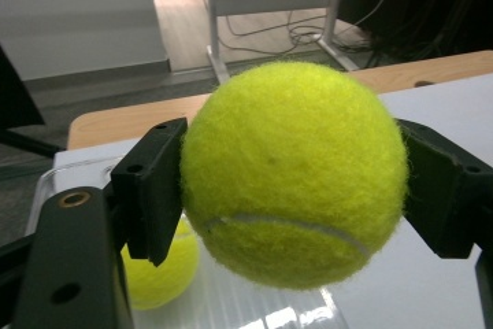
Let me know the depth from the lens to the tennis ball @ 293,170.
0.06 m.

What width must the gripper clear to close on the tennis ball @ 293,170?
0.06 m.

